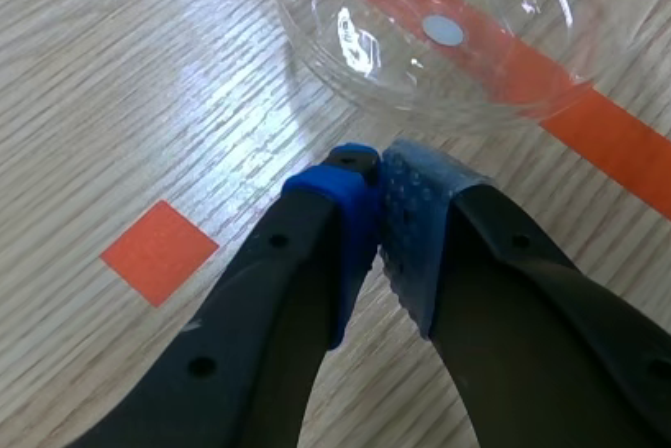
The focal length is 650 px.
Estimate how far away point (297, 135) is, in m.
0.17
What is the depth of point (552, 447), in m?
0.08
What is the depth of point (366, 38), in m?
0.18
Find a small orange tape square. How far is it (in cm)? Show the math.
Pixel: (163, 248)
Edges: (128, 282), (189, 221)
Apparent span = sqrt((189 - 128)^2 + (282 - 221)^2) = 86 px
Physical span: about 1.9 cm
Depth = focal length * physical span / apparent span = 650 * 1.9 / 86 = 14.4 cm
